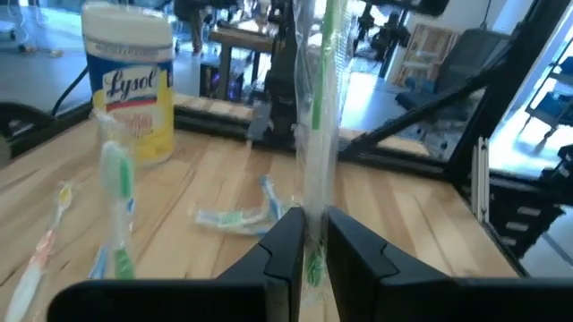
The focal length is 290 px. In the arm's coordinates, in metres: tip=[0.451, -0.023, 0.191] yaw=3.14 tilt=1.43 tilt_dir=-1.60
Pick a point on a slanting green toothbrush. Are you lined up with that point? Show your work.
Slanting green toothbrush: at (118, 178)
Spot straight below the gripper: (315, 214)
Gap right in the image ~ -0.095 m
Gap up in the image ~ 0.041 m
Image right, in the arm's axes = (cos(yaw), sin(yaw)) = (cos(3.14), sin(3.14)) = (-1.000, 0.002)
Image up, in the arm's axes = (-sin(yaw), cos(yaw)) = (-0.002, -1.000)
Move = gap right * image right + gap up * image up = -0.095 * (-1.000, 0.002) + 0.041 * (-0.002, -1.000) = (0.095, -0.041) m
Target = tip + move = (0.451, -0.023) + (0.095, -0.041) = (0.546, -0.064) m
Distance to move = sqrt(0.095**2 + (-0.041)**2) = 0.103 m
Lined up (within 0.02 m)? 0.103 >= 0.02, so no
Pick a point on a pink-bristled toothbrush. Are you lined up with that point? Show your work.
Pink-bristled toothbrush: at (22, 296)
Spot straight below the gripper: (315, 214)
Gap right in the image ~ -0.212 m
Gap up in the image ~ 0.081 m, after correcting for the viewing angle (in raw pixels, the point is below the landing spot)
Image right, in the arm's axes = (cos(yaw), sin(yaw)) = (cos(3.14), sin(3.14)) = (-1.000, 0.002)
Image up, in the arm's axes = (-sin(yaw), cos(yaw)) = (-0.002, -1.000)
Move = gap right * image right + gap up * image up = -0.212 * (-1.000, 0.002) + 0.081 * (-0.002, -1.000) = (0.212, -0.081) m
Target = tip + move = (0.451, -0.023) + (0.212, -0.081) = (0.663, -0.104) m
Distance to move = sqrt(0.212**2 + (-0.081)**2) = 0.227 m
Lined up (within 0.02 m)? 0.227 >= 0.02, so no
